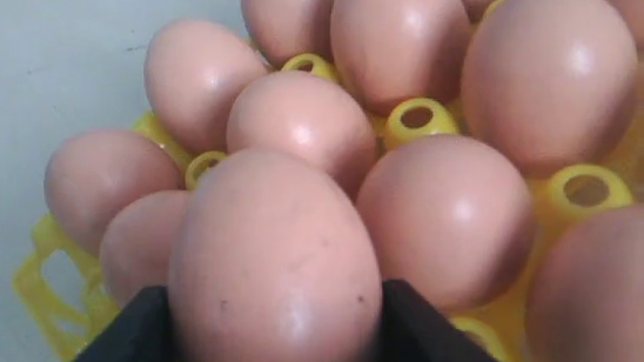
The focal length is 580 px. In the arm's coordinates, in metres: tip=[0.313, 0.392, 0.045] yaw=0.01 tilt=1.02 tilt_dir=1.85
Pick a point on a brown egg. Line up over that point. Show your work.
Brown egg: at (275, 300)
Where the gripper would land: (273, 327)
Gap right in the image ≈ 0.011 m
Gap up in the image ≈ -0.005 m (measured parallel to the ground, though from here the point appears above the landing spot)
Image right, in the arm's axes = (cos(yaw), sin(yaw)) = (cos(0.01), sin(0.01)) = (1.000, 0.010)
Image up, in the arm's axes = (-sin(yaw), cos(yaw)) = (-0.010, 1.000)
Move = gap right * image right + gap up * image up = 0.011 * (1.000, 0.010) + (-0.005) * (-0.010, 1.000) = (0.011, -0.005) m
New position = tip + move = (0.313, 0.392) + (0.011, -0.005) = (0.324, 0.387) m
Distance to move = sqrt(0.011^2 + (-0.005)^2) = 0.012 m
Already lined up (within 0.02 m)? 0.012 < 0.02, so yes
